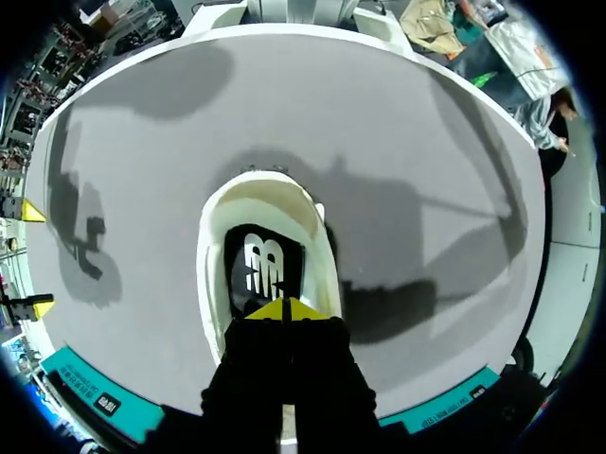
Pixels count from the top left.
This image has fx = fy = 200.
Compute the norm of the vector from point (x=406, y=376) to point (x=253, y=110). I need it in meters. 0.416 meters
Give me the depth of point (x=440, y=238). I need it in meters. 0.199 meters
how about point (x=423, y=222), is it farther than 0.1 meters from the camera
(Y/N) Y
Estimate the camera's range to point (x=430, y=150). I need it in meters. 0.195 meters
